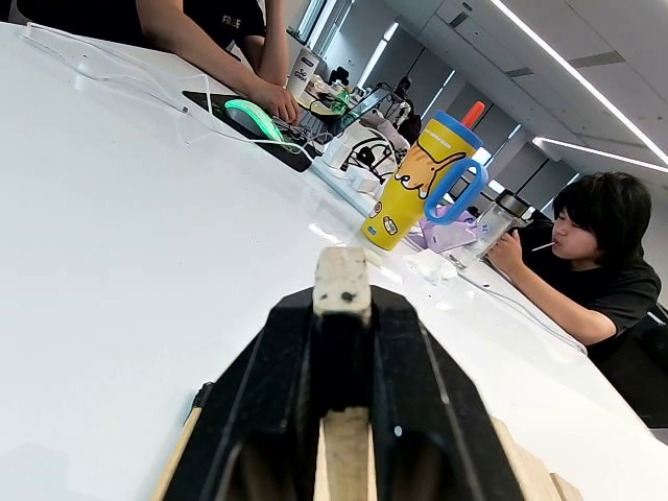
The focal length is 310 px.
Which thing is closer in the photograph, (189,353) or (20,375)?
(20,375)

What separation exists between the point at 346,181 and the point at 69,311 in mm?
528

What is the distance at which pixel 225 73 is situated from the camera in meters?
0.766

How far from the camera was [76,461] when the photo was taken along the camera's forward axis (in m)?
0.121

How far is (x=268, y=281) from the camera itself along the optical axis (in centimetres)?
28.1

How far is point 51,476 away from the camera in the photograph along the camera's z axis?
0.114 meters

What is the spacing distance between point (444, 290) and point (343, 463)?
494 millimetres

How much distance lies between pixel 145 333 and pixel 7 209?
0.114 meters

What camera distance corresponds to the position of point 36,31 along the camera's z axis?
401 millimetres

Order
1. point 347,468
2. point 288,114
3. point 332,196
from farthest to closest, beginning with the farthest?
point 288,114 > point 332,196 > point 347,468

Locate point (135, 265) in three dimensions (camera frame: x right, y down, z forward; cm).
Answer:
(-13.6, -0.4, 21.0)

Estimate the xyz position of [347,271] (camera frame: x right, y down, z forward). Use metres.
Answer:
(0.002, 0.000, 0.078)

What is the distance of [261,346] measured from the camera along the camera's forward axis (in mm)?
67

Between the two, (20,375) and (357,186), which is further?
(357,186)

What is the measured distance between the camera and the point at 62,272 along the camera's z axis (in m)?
0.176

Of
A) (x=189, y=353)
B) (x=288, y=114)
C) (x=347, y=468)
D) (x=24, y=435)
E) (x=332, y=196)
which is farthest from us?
(x=288, y=114)

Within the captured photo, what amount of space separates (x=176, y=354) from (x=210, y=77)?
808 mm

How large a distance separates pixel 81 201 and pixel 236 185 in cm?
18.8

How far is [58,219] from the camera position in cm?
20.2

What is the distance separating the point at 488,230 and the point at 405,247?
20.7 cm

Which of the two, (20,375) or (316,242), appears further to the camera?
(316,242)

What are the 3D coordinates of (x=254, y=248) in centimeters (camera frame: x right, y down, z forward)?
(-8.4, -2.2, 30.8)

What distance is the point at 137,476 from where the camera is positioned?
0.422ft
